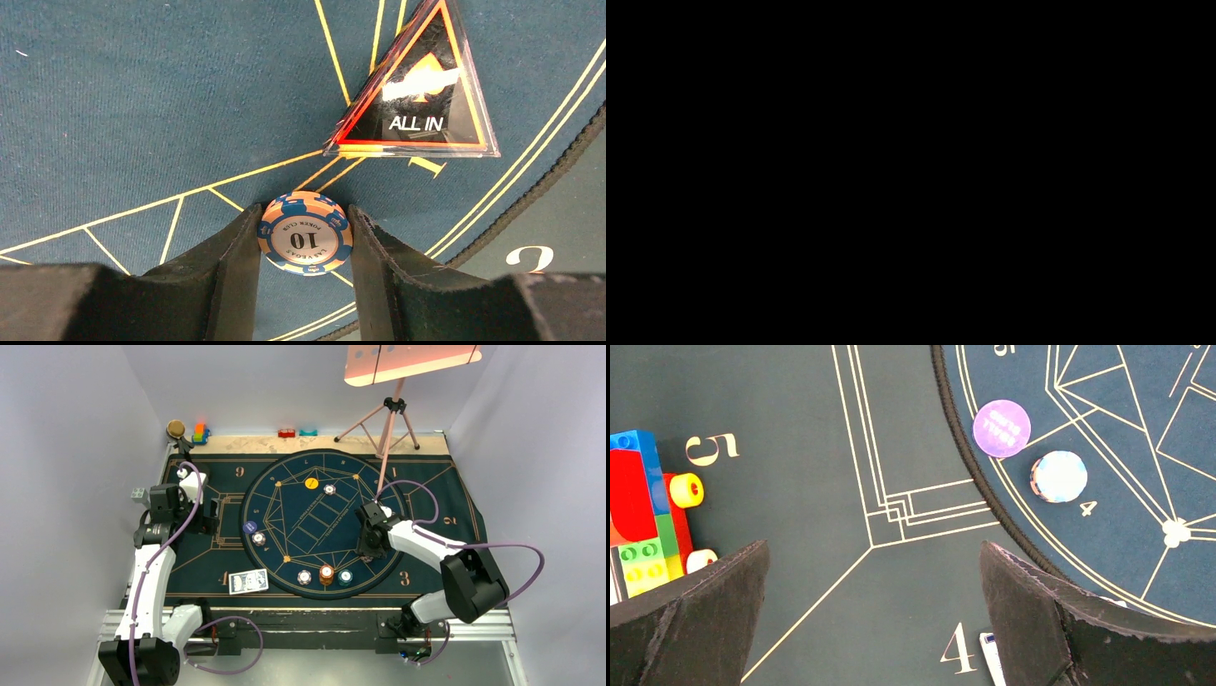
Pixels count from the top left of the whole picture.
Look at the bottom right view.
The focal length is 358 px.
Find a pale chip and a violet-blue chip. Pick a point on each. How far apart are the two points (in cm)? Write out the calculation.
Pale chip: at (1059, 476), depth ≈ 27.6 cm
Violet-blue chip: at (1003, 428), depth ≈ 29.3 cm
Gap across the image ≈ 5.6 cm
Depth gap = 29.3 - 27.6 = 1.7 cm
Straight-line distance = √(gap across the image² + depth gap²) = √(5.6² + 1.7²) = 5.9 cm
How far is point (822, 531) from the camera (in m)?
0.305
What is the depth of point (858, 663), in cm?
30.7
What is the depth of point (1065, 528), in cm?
29.8
